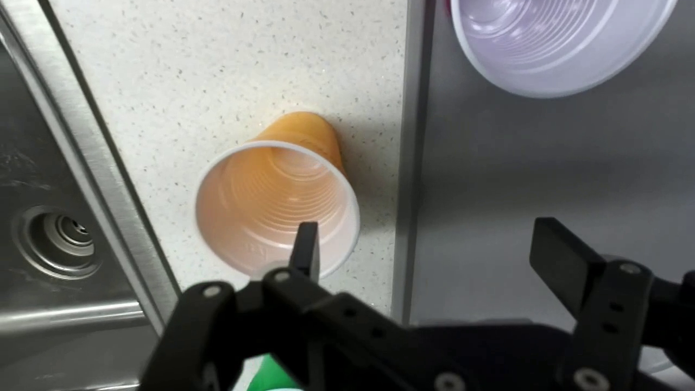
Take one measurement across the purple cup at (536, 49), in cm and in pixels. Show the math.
True size ≈ 7.8 cm
Edges: (462, 49), (645, 49)
Size in the image = 645 - 462 = 183 px
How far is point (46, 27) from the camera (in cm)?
28.6
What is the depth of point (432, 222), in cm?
34.9
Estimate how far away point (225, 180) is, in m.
0.239
